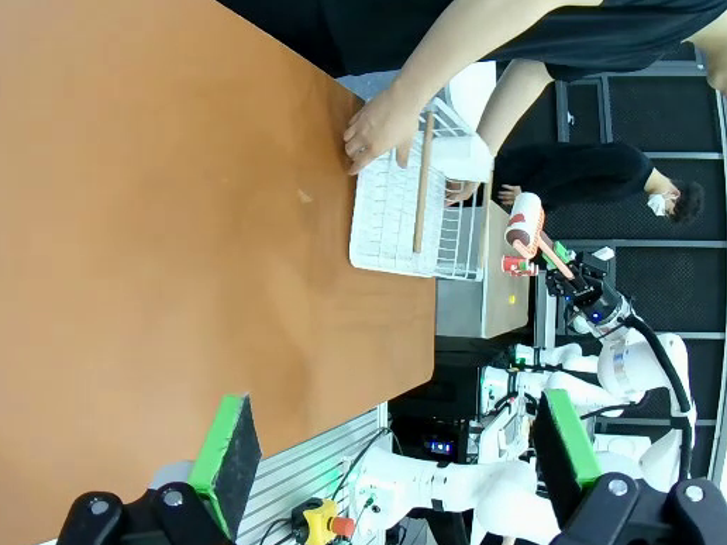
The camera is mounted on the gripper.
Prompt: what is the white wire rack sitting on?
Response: the brown table

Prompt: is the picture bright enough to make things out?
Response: yes, it's well lit and most things are easy to see, though it's a little soft.

Prompt: Point <369, 348> or point <192, 82>: which one is nearer the camera? Tell me briefly.
Response: It's point <192, 82>.

Prompt: Check if point <461, 378> is closer to camera than the table at pixel <124, 200>. (yes/no)
Response: No

Prompt: How far back from the lens is point <351, 444> (millimeters)? A rough figure will do. Tell me briefly.
Response: I'd say 1081 millimeters.

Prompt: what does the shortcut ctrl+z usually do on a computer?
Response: undoes the last action

Prompt: Would you say point <531, 0> is behind point <503, 483>, depth-wise, from the camera's view? (yes/no)
Response: No

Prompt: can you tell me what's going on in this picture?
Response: a sideways view from a gripper shows someone's hands at a white wire rack on a brown table, with a white robot arm and a person in a mask in the background.

